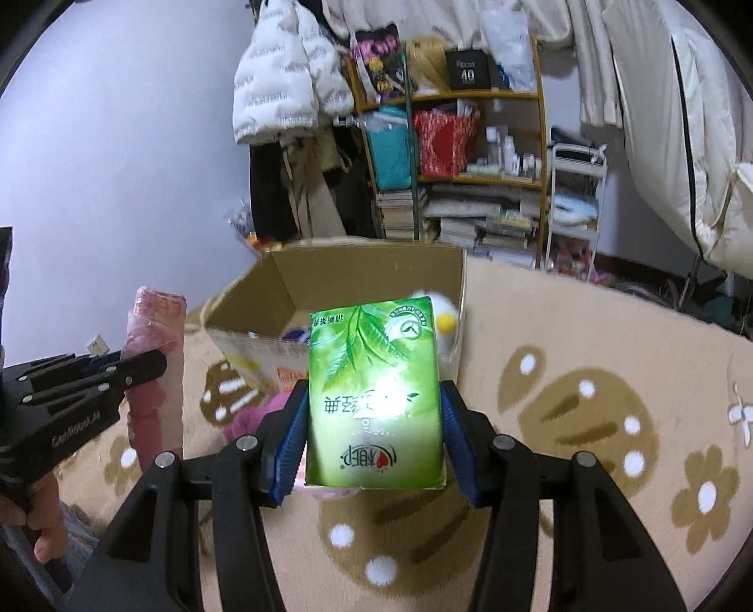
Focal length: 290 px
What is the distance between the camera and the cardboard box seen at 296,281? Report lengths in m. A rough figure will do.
0.38
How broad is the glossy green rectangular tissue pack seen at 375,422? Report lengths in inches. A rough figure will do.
2
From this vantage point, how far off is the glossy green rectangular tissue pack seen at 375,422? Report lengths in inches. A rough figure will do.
4
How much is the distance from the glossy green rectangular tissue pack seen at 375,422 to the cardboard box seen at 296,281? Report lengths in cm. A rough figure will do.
31
